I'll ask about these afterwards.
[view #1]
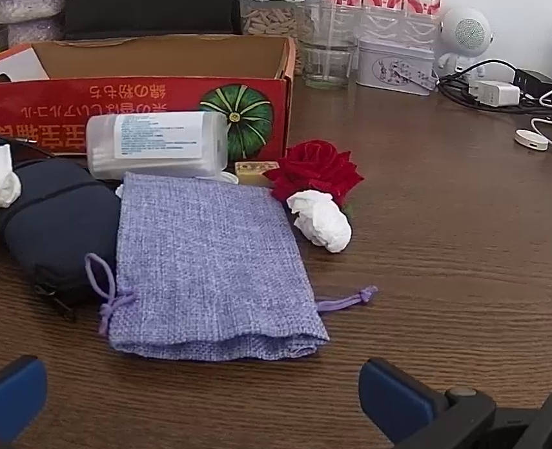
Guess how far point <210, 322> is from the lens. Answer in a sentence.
The photo places point <210, 322> at a depth of 19.3 cm.
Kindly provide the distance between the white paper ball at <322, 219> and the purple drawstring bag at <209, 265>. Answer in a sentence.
Going straight from the white paper ball at <322, 219> to the purple drawstring bag at <209, 265> covers 7.2 cm.
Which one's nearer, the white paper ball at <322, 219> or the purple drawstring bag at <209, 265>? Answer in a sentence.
From the camera's viewpoint, the closer of the white paper ball at <322, 219> and the purple drawstring bag at <209, 265> is the purple drawstring bag.
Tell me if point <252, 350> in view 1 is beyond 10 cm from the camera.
yes
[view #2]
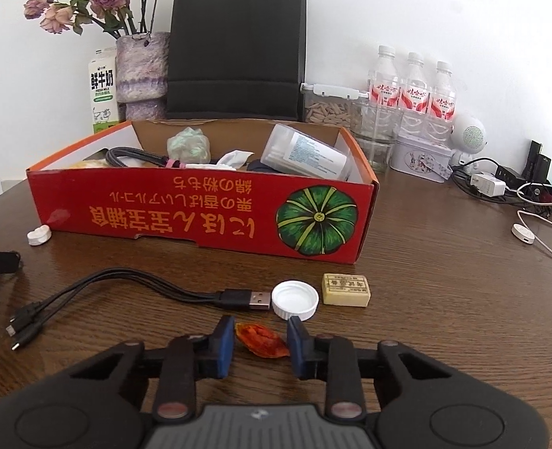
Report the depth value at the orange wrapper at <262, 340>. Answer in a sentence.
Measured from the camera, the orange wrapper at <262, 340> is 15.2 cm away.
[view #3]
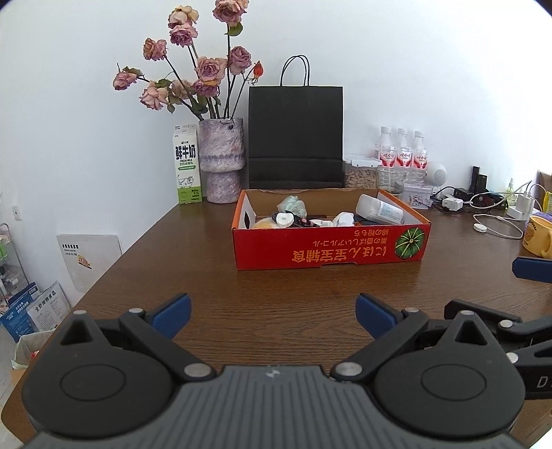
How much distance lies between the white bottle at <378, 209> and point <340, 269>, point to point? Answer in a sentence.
The distance from the white bottle at <378, 209> to point <340, 269> is 14.8 cm.
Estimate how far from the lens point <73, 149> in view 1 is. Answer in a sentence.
Relative to the camera, point <73, 149> in view 1 sits at a depth of 36.0 cm.
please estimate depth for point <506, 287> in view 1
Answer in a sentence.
From the look of it, point <506, 287> in view 1 is 25.5 cm from the camera.
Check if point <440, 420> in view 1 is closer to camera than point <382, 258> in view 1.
yes
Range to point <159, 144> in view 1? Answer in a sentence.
The camera is separated from point <159, 144> in view 1 by 28.6 cm.
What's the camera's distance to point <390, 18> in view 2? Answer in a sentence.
Seen from the camera, point <390, 18> in view 2 lies at a depth of 46.6 cm.
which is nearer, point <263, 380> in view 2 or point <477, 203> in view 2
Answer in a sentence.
Checking point <263, 380> in view 2 against point <477, 203> in view 2, the one with less depth is point <263, 380> in view 2.
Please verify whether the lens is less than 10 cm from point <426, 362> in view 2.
yes
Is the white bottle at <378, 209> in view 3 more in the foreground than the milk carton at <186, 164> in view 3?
yes
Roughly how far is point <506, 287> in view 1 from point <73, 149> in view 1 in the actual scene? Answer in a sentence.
The estimated distance from point <73, 149> in view 1 to point <506, 287> in view 1 is 33.0 cm.
